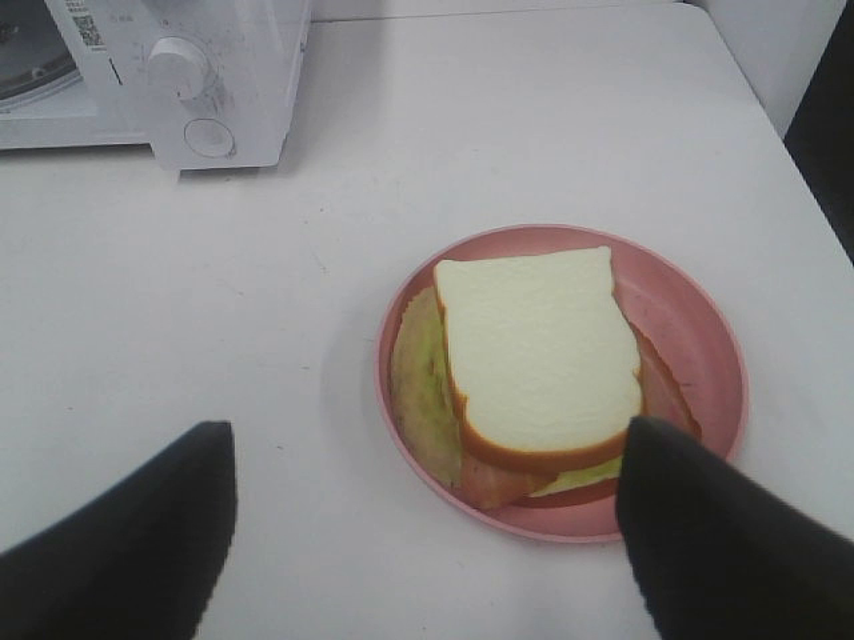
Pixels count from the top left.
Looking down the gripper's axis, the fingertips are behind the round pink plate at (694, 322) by 27.3 centimetres.
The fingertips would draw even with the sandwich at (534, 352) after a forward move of 22.1 centimetres.
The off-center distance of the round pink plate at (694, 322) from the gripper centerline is 16.9 centimetres right.
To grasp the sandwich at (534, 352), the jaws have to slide right.
